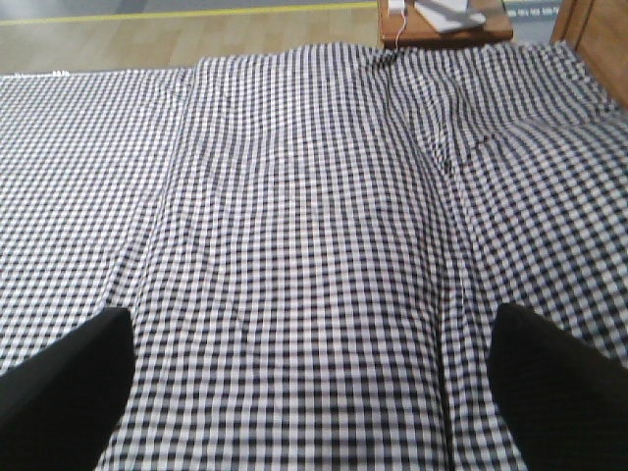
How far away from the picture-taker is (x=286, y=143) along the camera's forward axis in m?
1.043

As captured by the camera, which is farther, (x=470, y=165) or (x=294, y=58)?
(x=294, y=58)

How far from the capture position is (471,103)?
1.176 m

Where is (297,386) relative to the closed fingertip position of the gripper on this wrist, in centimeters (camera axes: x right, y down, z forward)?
(-2.1, 19.2, 52.8)

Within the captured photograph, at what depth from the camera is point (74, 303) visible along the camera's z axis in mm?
879

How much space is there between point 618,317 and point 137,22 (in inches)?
110.69

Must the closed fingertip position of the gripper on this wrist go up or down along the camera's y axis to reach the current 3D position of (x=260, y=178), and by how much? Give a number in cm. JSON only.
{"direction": "up", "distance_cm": 11.7}

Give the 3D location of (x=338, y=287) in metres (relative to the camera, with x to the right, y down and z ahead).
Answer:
(0.039, 0.106, 0.753)

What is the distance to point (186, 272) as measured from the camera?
0.830m

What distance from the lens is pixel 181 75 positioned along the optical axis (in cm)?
139.2

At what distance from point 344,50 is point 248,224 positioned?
628 mm

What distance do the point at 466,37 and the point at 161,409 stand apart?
1341 mm

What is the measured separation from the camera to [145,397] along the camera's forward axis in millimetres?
670

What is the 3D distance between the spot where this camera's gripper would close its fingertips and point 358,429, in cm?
54.2

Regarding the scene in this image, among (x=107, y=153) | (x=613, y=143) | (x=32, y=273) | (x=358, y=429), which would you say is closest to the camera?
(x=358, y=429)

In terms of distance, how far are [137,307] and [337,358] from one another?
0.286m

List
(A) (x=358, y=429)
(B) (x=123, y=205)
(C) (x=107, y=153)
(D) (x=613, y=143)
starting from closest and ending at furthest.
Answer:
1. (A) (x=358, y=429)
2. (D) (x=613, y=143)
3. (B) (x=123, y=205)
4. (C) (x=107, y=153)

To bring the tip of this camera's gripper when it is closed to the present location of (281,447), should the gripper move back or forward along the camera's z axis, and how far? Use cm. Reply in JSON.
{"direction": "forward", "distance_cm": 48.1}

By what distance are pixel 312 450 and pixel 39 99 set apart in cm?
123.6

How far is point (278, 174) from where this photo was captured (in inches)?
38.56

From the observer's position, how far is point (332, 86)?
115.6cm

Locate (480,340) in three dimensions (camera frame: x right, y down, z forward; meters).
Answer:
(0.253, 0.181, 0.734)

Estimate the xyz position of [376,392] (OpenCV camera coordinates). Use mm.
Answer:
(83, 226, 636)

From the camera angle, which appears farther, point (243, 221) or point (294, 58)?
point (294, 58)

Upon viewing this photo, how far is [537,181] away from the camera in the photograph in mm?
836

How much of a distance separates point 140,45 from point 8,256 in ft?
6.226
